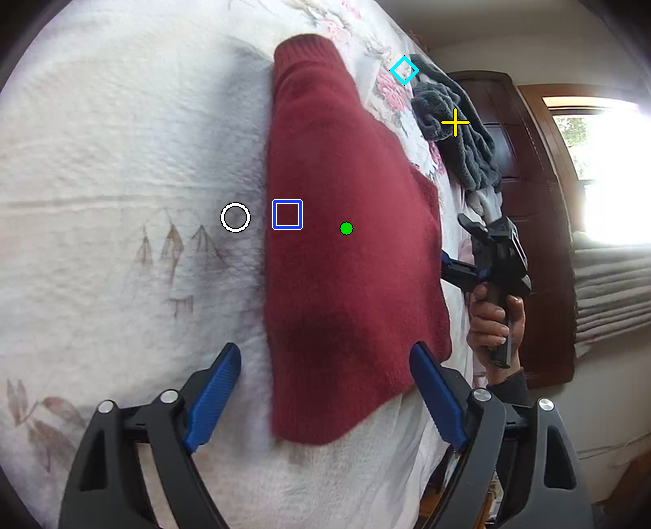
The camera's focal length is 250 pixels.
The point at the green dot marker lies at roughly 133 millimetres from the camera.
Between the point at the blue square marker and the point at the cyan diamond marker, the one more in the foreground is the point at the blue square marker.
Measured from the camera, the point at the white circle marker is 134 millimetres away.
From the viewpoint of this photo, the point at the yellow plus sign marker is 480 millimetres away.
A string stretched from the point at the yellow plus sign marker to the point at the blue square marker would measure 607 millimetres.
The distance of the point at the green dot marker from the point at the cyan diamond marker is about 701 millimetres.
